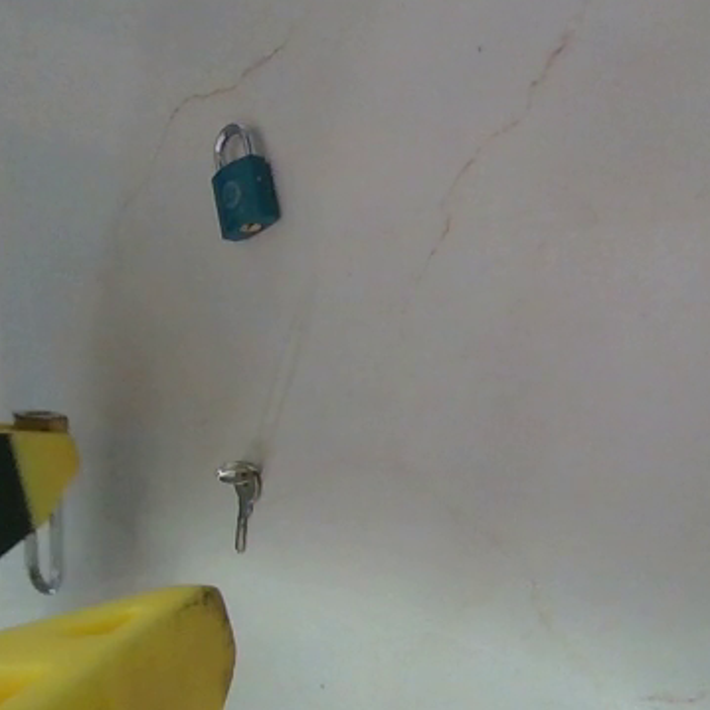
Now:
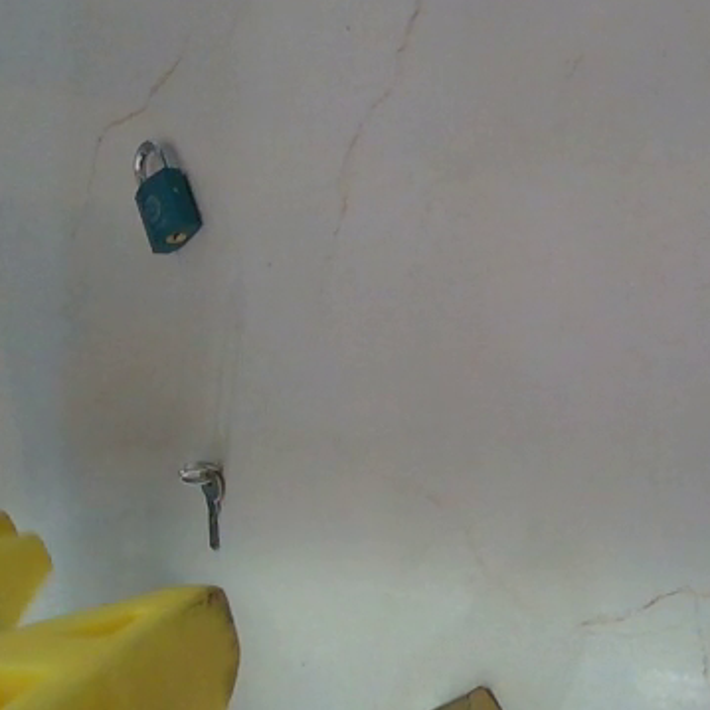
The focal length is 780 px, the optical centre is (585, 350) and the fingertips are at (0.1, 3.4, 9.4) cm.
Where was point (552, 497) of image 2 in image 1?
[632, 564]
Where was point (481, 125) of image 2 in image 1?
[615, 175]
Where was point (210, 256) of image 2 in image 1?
[285, 252]
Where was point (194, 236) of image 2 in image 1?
[269, 228]
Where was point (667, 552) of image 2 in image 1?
out of view
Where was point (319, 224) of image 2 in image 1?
[414, 242]
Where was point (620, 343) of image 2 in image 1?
out of view
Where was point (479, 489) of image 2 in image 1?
[550, 541]
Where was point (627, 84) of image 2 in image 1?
out of view
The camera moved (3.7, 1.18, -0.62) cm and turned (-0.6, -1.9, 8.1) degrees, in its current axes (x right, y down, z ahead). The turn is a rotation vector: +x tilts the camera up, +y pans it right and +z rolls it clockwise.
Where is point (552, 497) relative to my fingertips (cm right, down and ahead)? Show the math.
In image 1: (632, 564)
Lens distortion: small
Corrected for the turn = (632, 564) rotated by (0.6, 1.9, -8.1) degrees = (687, 545)
Disparity in x = 687 − 552 = 135 px
Pixels from centre = 687 − 585 = 102 px
Depth = (focal length × move right − pixels from centre × move ahead) / disparity = (780 × 3.7 − 102 × (-0.62)) / 135 = (2886 − (-63.24)) / 135 = 2949.24 / 135 = 21.8 cm
Right of the camera = (x − centre x) × depth / focal length = (552 − 585) × 21.8 / 780 = -0.9 cm
Down from the camera = (y − centre y) × depth / focal length = (497 − 350) × 21.8 / 780 = 4.1 cm
Offset = (right, down, depth) − fingertips = (-0.9, 4.1, 21.8) − (0.1, 3.4, 9.4) = (-1.0, 0.7, 12.4) cm
Would closing now pinch that exact spot? no
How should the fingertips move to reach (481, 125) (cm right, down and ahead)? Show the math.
In image 1: (615, 175)
Lens distortion: small
Corrected for the turn = (615, 175) rotated by (0.6, 1.9, -8.1) degrees = (615, 162)
Disparity in x = 615 − 481 = 134 px
Pixels from centre = 615 − 585 = 30 px
Depth = (focal length × move right − pixels from centre × move ahead) / disparity = (780 × 3.7 − 30 × (-0.62)) / 134 = (2886 − (-18.6)) / 134 = 2904.6 / 134 = 21.7 cm
Right of the camera = (x − centre x) × depth / focal length = (481 − 585) × 21.7 / 780 = -2.9 cm
Down from the camera = (y − centre y) × depth / focal length = (125 − 350) × 21.7 / 780 = -6.3 cm
Offset = (right, down, depth) − fingertips = (-2.9, -6.3, 21.7) − (0.1, 3.4, 9.4) = (-3.0, -9.7, 12.3) cm
Would closing now pinch that exact spot? no
